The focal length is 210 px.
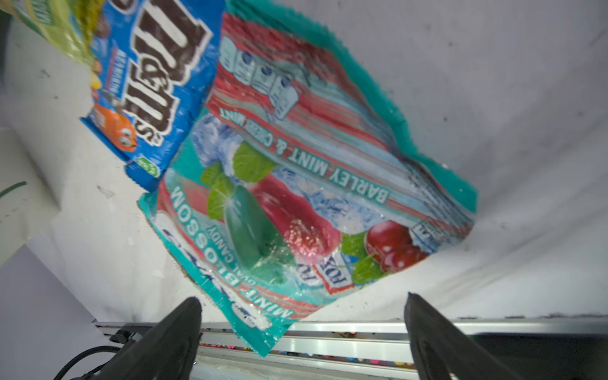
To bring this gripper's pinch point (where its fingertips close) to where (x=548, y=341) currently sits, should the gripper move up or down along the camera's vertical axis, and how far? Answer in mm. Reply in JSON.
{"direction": "down", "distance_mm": 24}

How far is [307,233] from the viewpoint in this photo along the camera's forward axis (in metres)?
0.092

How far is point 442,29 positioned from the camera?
0.237 ft

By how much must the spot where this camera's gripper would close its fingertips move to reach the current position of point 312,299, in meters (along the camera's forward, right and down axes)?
(0.016, 0.007, 0.006)

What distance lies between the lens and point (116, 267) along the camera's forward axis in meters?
0.302

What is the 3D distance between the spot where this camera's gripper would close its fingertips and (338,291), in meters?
0.023

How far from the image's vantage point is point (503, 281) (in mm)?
102

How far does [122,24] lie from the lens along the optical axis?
3.59 inches

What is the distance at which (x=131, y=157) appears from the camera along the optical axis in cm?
14.2

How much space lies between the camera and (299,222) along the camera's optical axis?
0.299ft

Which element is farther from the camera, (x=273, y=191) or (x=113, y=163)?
(x=113, y=163)

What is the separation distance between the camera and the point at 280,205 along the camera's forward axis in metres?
0.092

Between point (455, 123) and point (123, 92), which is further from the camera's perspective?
point (123, 92)

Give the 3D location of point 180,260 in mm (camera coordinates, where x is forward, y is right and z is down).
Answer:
(146, -82, 49)

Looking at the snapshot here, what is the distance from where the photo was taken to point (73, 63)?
0.499 ft

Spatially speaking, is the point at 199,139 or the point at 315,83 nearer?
the point at 315,83

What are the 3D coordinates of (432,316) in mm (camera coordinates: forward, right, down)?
(76, 47, 44)

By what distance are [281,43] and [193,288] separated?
247 mm

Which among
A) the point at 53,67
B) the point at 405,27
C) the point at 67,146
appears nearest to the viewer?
the point at 405,27

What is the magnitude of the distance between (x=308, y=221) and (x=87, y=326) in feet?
2.643

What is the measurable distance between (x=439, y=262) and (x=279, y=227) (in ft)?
0.280

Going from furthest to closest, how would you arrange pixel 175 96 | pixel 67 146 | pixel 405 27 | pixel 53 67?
1. pixel 67 146
2. pixel 53 67
3. pixel 175 96
4. pixel 405 27

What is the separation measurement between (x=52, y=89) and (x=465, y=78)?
0.286m

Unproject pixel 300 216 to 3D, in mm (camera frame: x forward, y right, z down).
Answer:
(91, 0, 13)

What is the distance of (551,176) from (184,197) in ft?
0.522

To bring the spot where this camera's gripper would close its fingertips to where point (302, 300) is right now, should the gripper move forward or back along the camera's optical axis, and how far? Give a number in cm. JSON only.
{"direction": "forward", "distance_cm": 1.8}
